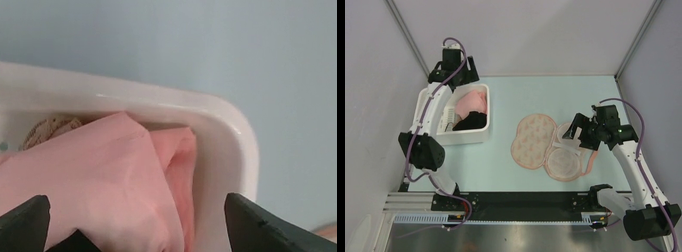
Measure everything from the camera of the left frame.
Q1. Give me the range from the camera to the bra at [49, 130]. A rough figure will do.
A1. 25 centimetres.

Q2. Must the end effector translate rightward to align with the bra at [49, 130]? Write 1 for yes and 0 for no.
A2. 0

